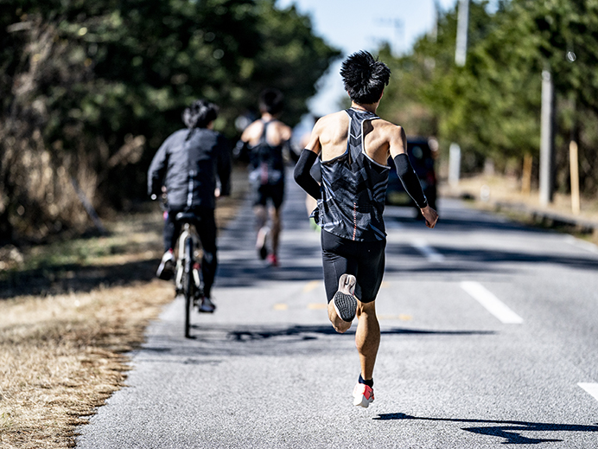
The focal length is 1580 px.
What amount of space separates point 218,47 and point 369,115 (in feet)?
116

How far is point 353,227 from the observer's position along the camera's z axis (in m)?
8.93

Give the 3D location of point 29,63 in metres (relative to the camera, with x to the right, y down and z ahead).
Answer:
(-4.31, -2.58, 25.28)

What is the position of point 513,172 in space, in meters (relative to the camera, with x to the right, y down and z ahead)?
(9.90, -2.39, 72.63)

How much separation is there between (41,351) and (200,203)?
223 cm

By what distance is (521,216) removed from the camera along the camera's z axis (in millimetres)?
42966

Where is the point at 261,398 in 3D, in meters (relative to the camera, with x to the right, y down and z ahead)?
(-0.24, 1.11, 10.05)

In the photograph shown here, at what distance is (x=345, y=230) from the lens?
8.96 metres

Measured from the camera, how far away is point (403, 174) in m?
8.69

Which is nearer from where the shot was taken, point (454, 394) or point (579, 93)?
point (454, 394)

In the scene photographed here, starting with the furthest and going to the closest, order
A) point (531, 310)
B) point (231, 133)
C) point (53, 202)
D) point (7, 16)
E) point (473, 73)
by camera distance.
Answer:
point (231, 133)
point (473, 73)
point (53, 202)
point (7, 16)
point (531, 310)

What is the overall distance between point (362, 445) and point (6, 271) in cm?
1388

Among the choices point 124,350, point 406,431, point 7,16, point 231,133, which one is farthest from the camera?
point 231,133

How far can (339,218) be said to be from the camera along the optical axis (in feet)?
29.6

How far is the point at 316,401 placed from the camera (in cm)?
989

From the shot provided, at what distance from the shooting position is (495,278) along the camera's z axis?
20.5m

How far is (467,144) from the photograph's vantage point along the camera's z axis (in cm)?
6677

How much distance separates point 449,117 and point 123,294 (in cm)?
5009

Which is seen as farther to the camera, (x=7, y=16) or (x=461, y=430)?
(x=7, y=16)

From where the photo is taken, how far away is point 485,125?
5584 centimetres

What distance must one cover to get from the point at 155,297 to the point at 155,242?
30.3 ft

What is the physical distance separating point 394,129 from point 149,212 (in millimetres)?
31991
